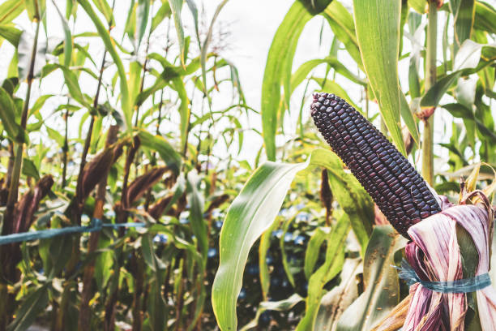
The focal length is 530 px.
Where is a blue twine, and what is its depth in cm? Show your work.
Location: (444, 285)
Edge pixels: (398, 275), (489, 285)
Apparent size = sqrt((489 - 398)^2 + (285 - 275)^2) = 92 px
True size ≈ 8.4 cm
Depth = focal length * true size / apparent size = 530 * 8.4 / 92 = 48.4 cm
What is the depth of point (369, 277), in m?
0.72
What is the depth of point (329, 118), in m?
0.55
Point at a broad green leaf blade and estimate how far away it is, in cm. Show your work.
Location: (247, 232)
Edge pixels: (218, 323), (275, 164)
Apparent size = sqrt((275 - 218)^2 + (323 - 164)^2) = 169 px
True size ≈ 17.9 cm
Depth = focal length * true size / apparent size = 530 * 17.9 / 169 = 56.1 cm
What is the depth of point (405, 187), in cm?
54.4
